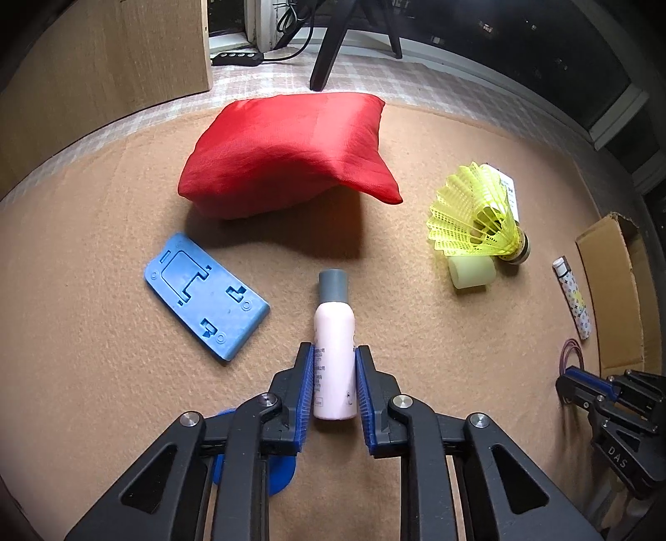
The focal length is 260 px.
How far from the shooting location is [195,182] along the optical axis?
107mm

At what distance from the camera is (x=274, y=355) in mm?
123

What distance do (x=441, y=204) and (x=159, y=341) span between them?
0.19 metres

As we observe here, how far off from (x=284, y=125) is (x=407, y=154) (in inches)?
4.21

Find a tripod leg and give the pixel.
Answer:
(333, 46)

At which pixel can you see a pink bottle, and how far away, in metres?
[335, 346], 0.110 metres

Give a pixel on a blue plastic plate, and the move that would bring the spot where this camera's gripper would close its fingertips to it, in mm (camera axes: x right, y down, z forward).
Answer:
(204, 296), offset (-67, -28, -11)

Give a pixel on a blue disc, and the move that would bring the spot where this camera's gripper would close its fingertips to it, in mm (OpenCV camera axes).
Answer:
[281,473], offset (-24, 54, -38)

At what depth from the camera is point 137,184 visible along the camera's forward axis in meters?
0.14

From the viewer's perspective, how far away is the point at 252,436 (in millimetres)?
60

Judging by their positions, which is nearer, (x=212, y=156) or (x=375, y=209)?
(x=212, y=156)

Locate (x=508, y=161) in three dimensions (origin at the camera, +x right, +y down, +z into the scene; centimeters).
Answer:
(18.6, -12.9, 20.2)

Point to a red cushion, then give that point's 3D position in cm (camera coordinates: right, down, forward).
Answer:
(287, 154), at (-2.1, -5.9, 10.5)

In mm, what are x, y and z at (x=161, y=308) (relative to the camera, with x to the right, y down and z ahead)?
(-98, 14, 120)

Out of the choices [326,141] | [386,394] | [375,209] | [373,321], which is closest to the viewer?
[386,394]

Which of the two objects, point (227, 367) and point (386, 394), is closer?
point (386, 394)

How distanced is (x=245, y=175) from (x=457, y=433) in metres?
0.14

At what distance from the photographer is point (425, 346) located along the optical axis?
133 millimetres

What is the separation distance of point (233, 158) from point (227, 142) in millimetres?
13

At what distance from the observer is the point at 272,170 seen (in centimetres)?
10.7

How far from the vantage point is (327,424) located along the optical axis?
115 millimetres

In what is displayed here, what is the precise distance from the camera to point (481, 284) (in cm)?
14.4
